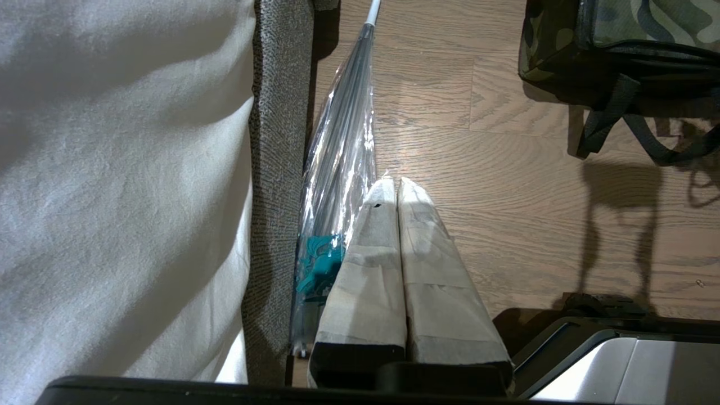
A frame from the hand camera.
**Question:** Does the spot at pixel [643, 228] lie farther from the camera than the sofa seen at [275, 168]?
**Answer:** Yes.

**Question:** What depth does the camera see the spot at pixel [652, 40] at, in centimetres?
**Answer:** I'd estimate 44.7 cm.

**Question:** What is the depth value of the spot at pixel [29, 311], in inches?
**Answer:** It's roughly 4.3 in from the lens.

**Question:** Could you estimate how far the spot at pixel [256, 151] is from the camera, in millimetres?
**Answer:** That's 302 mm.

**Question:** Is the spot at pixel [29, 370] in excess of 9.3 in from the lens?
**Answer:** No.

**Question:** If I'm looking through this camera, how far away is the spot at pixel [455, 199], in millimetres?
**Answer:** Looks like 609 mm.

